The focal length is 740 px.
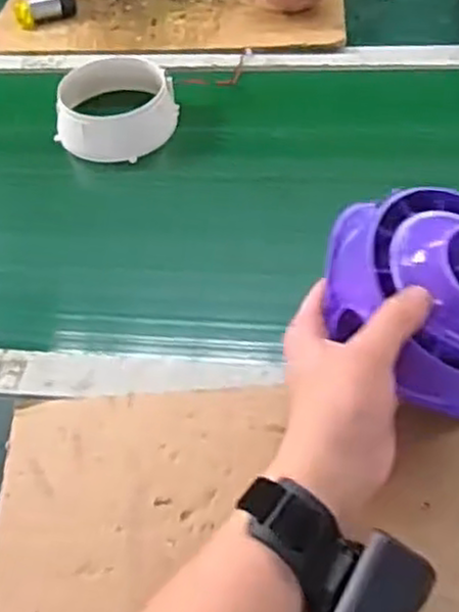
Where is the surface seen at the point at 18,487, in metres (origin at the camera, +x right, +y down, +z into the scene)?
(-0.139, 0.115, 0.504)

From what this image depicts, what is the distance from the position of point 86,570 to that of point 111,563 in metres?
0.02

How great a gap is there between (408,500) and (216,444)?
122mm

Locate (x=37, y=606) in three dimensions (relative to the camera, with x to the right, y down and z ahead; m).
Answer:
(-0.113, 0.169, 0.461)

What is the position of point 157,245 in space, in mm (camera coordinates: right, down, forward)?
(-81, -71, 821)

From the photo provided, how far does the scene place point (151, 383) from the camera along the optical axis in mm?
554

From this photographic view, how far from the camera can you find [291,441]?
0.45 metres

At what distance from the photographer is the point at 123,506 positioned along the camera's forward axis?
49.5cm

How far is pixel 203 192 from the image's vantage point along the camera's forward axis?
817 mm

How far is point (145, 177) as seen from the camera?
0.80 m

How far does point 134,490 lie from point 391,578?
167mm

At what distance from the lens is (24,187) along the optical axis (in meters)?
0.80

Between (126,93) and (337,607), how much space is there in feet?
1.74

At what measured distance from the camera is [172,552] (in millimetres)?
477

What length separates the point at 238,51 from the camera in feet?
2.73

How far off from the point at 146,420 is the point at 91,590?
0.370 feet

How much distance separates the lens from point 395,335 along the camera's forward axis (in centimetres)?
44.4
